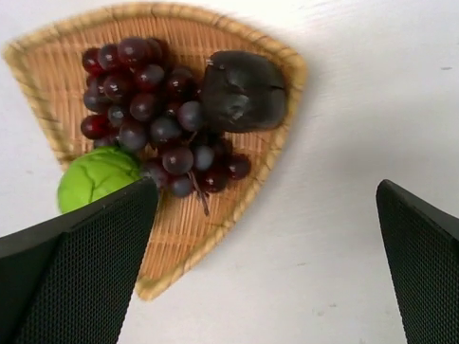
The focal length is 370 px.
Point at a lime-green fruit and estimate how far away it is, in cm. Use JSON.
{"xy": [103, 171], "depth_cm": 26.4}
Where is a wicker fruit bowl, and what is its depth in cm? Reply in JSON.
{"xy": [45, 58], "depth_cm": 30.0}
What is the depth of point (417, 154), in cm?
30.7
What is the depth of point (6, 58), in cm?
29.4
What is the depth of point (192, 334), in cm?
38.8
